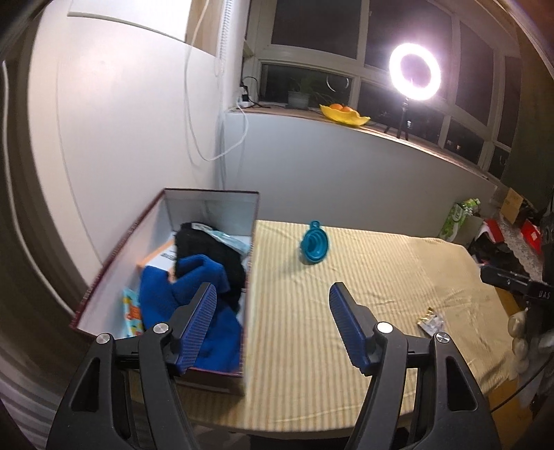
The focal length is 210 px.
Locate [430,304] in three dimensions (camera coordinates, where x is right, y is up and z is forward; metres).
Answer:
(0.300, -0.141, 0.307)

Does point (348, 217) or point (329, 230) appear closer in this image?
point (329, 230)

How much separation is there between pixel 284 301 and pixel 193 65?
524mm

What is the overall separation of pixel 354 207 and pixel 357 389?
29.68 inches

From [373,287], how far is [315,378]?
199 mm

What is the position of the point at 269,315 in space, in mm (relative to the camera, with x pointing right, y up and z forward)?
(-6, -123, 291)

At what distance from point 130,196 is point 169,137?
6.12 inches

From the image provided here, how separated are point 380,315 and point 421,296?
0.116 metres

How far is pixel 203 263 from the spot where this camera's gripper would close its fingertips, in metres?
0.115

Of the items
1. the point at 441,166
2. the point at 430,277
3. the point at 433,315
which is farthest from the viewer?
the point at 441,166

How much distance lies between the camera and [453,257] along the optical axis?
43.2cm

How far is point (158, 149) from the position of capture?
31.9cm

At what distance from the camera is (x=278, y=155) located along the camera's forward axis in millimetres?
741

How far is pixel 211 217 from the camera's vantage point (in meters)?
0.406

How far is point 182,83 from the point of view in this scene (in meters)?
0.337

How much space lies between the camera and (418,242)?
1.542 feet

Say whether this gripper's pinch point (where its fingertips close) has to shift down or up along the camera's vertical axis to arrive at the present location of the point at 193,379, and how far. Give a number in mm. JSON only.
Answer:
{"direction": "down", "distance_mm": 108}

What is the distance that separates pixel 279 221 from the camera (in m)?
0.900

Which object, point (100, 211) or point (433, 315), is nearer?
point (100, 211)

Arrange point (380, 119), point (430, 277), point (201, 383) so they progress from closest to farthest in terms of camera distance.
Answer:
point (201, 383), point (430, 277), point (380, 119)

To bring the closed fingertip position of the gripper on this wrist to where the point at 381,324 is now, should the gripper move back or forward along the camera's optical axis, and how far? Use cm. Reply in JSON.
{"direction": "back", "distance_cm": 5.8}

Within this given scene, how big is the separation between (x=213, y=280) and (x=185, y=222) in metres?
0.210

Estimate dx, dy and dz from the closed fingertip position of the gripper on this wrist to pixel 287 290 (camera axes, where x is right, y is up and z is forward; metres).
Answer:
(0.022, -0.062, 0.201)

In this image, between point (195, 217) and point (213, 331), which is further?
point (195, 217)

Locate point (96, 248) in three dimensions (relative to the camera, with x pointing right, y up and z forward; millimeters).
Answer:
(-217, -22, 193)

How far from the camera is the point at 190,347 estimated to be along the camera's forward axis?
0.072 metres

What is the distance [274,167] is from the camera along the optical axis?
768mm
